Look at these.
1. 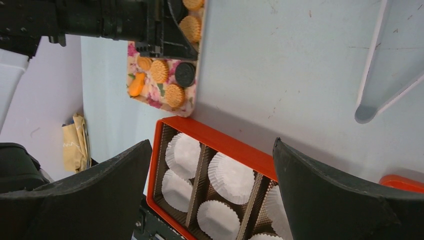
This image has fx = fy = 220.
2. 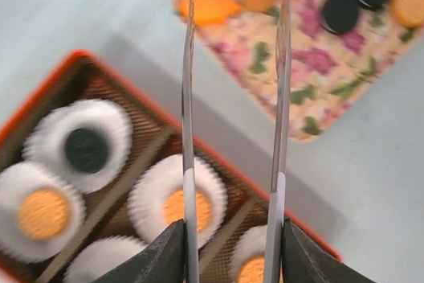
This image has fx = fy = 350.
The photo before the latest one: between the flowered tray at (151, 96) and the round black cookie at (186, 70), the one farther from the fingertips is the flowered tray.
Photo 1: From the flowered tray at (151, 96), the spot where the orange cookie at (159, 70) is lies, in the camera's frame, 2.6 cm right, 4.9 cm up and 3.8 cm back.
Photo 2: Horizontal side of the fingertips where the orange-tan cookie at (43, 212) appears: left
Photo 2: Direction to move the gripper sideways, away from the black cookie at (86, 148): right.
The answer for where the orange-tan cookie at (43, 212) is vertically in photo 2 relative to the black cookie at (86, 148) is down.
